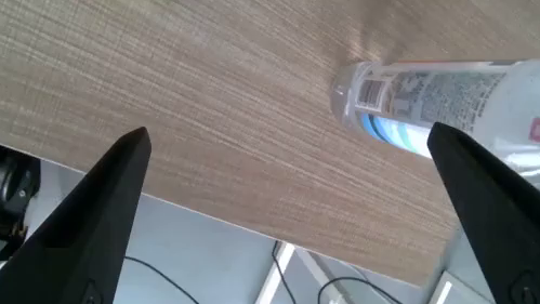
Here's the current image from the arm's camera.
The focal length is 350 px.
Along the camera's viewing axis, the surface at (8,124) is 9.1 inches out.
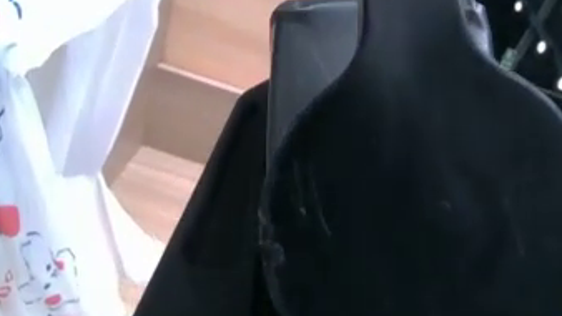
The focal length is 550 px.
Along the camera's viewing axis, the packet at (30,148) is 11.9 inches out.
